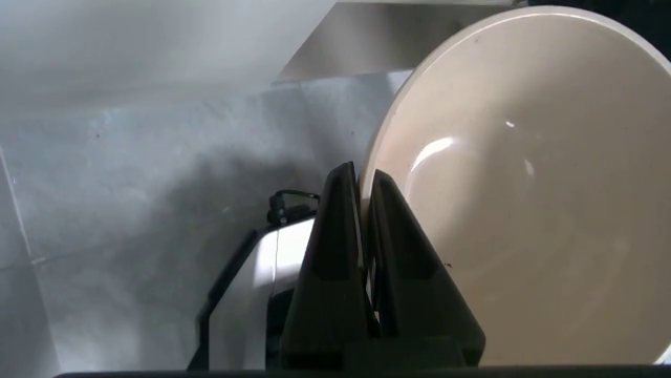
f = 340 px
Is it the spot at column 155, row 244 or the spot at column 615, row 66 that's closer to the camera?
The spot at column 615, row 66.
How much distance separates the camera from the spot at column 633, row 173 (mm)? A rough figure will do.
149 mm.
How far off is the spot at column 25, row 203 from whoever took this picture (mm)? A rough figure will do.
555 mm.
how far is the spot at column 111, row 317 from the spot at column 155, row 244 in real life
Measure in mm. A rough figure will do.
153 mm.
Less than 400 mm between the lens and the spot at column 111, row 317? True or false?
False.
